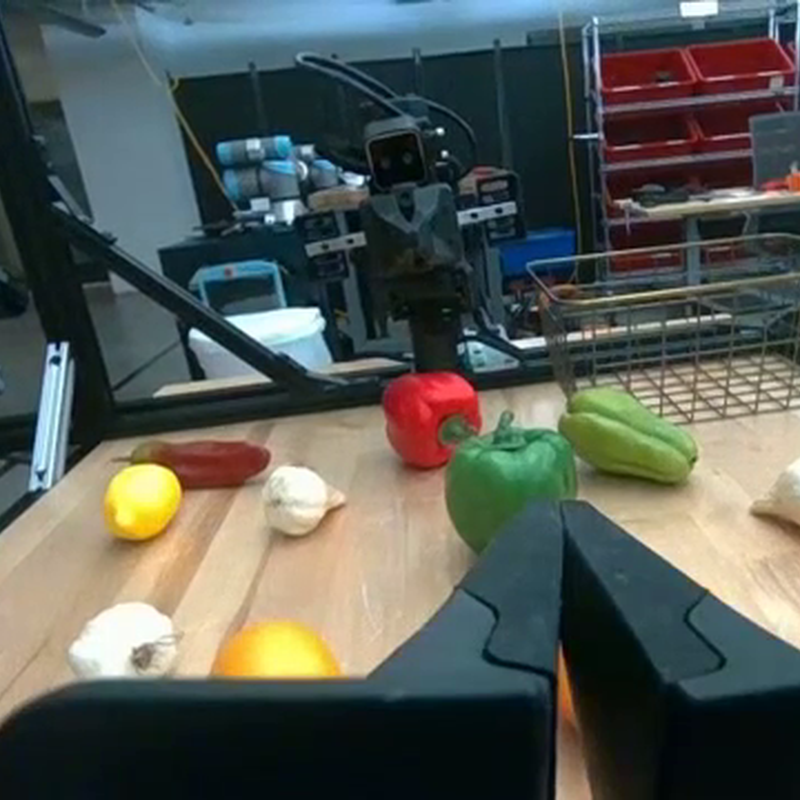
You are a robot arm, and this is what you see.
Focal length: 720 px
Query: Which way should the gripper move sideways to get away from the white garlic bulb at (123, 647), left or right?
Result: Right
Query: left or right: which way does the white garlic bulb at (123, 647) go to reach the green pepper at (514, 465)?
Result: Right
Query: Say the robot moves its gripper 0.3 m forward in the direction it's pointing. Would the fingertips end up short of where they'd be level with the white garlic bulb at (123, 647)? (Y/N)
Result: N
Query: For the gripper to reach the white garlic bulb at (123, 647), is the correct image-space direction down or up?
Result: Down
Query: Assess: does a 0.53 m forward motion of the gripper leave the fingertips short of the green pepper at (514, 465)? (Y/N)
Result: N
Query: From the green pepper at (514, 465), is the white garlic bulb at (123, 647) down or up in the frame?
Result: Down
